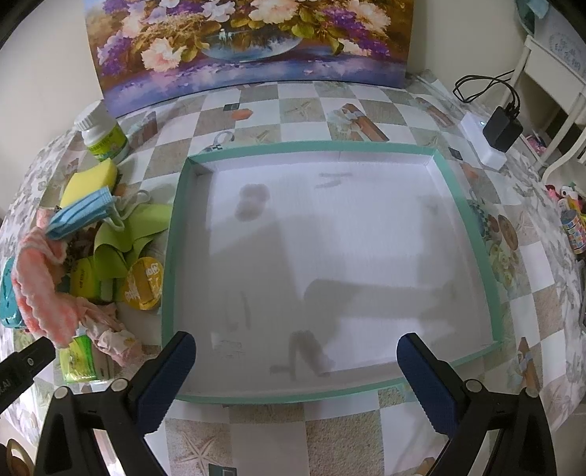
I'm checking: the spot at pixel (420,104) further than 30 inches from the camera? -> no
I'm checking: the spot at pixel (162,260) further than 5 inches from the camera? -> yes
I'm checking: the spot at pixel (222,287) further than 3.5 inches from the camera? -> yes
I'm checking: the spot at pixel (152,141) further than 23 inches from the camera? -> no
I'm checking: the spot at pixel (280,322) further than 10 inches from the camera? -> no
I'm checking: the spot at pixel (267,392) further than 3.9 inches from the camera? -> yes
